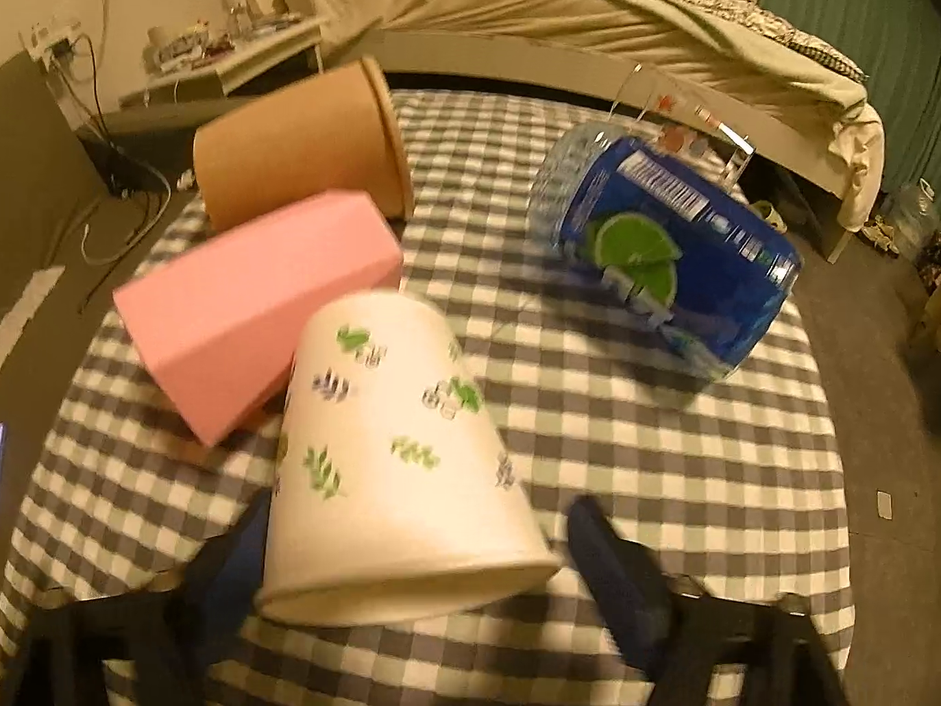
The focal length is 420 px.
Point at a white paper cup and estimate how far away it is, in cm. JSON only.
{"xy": [400, 512], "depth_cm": 7.3}
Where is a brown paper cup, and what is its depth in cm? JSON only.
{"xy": [328, 131], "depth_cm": 14.5}
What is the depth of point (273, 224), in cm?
13.4
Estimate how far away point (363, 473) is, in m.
0.079
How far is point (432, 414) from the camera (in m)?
0.091
